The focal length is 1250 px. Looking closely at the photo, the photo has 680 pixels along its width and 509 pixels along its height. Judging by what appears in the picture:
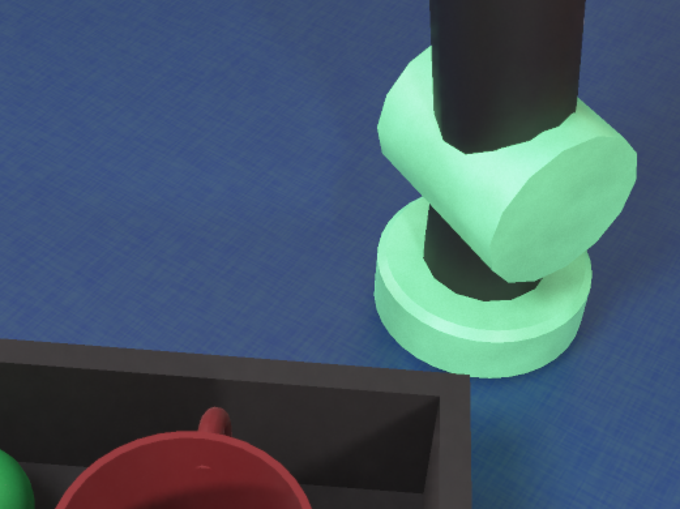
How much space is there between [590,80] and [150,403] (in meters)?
0.389

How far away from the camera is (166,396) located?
524mm

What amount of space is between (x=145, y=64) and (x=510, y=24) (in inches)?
13.88

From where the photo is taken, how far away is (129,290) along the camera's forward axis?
0.646 m

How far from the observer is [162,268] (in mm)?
657

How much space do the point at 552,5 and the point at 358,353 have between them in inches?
8.57

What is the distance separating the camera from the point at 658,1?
0.848m

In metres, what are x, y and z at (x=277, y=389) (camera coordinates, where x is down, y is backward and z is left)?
(0.056, -0.516, 0.026)

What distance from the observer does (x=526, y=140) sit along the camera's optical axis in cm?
52.7

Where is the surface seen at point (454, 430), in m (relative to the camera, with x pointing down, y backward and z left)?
(0.070, -0.501, -0.046)

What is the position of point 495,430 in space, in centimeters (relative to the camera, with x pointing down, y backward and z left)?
(8.3, -59.5, -7.4)

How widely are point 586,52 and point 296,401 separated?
0.384 meters

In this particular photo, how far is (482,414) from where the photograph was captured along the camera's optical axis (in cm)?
60.1

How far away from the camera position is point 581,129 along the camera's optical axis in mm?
529

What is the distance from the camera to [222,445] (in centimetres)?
44.9

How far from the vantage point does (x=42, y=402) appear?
0.533 meters
